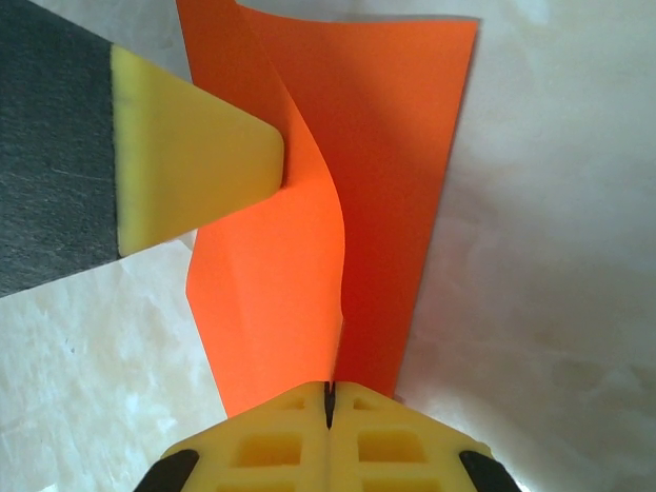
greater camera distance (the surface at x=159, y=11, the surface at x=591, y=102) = surface at x=159, y=11
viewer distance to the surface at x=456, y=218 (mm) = 104
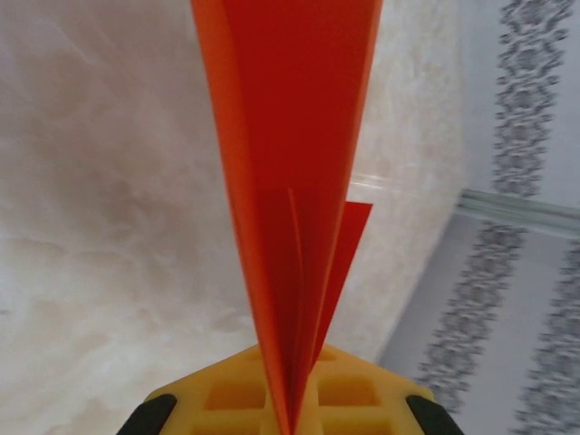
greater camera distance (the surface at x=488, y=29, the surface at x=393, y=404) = surface at x=488, y=29
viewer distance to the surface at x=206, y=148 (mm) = 195
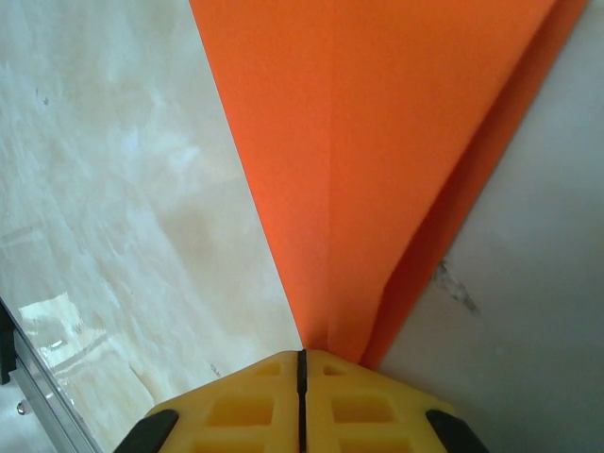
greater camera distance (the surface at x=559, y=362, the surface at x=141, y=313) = surface at x=141, y=313
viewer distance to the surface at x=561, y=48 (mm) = 52
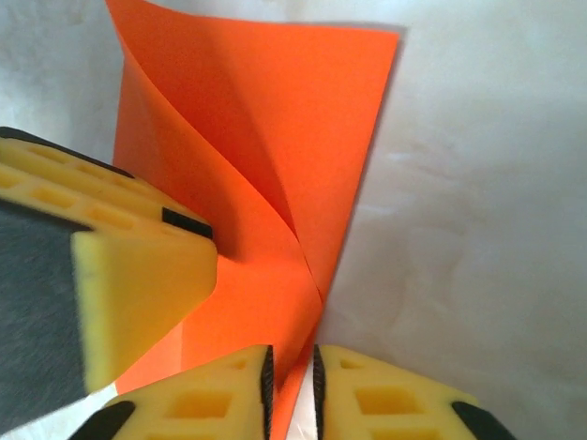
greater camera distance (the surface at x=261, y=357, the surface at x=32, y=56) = surface at x=32, y=56
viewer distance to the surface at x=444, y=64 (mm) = 75
